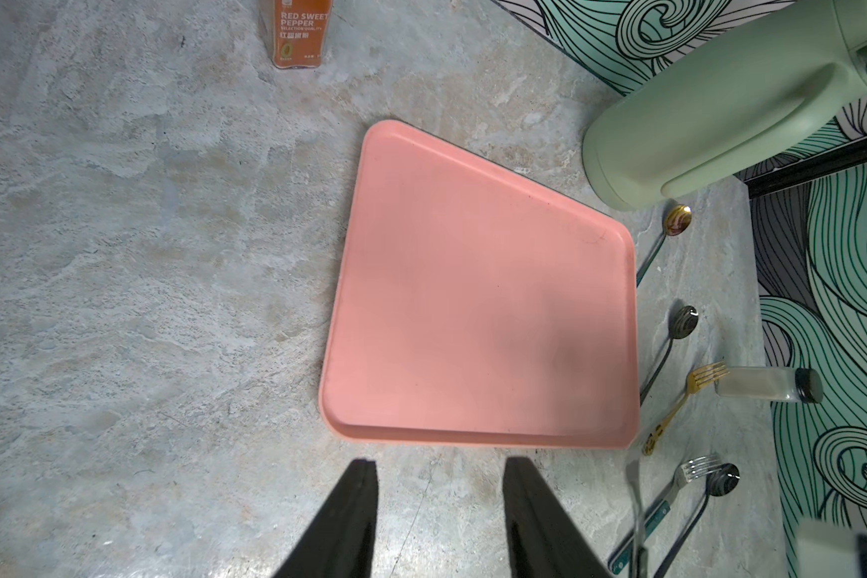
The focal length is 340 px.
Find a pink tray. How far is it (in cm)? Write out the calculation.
Location: (481, 346)
Endpoints: (477, 444), (488, 162)
Size in pixels = sqrt((488 - 477)^2 + (444 - 162)^2) = 282 px
Actual size ≈ 26.9 cm
Depth = focal length * actual size / size in pixels = 340 * 26.9 / 282 = 32.4 cm
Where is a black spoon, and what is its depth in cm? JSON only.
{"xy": [684, 321], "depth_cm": 48.0}
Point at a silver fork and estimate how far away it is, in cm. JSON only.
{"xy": [701, 466], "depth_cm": 46.1}
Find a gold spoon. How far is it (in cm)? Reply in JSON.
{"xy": [677, 221], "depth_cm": 51.5}
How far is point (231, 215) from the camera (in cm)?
25.1
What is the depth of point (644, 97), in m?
0.38
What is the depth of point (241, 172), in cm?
25.8
